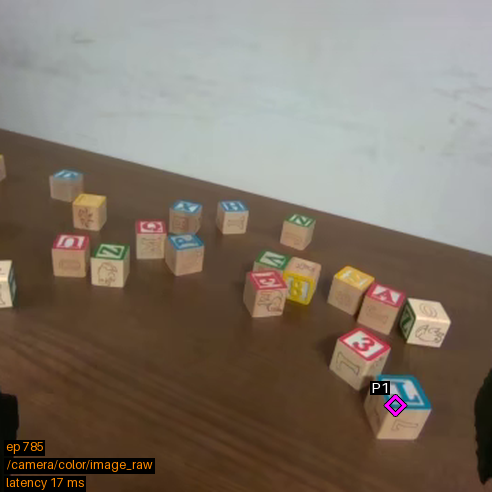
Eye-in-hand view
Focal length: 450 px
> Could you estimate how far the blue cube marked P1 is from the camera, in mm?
about 287 mm
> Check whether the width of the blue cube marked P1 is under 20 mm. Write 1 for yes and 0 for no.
0
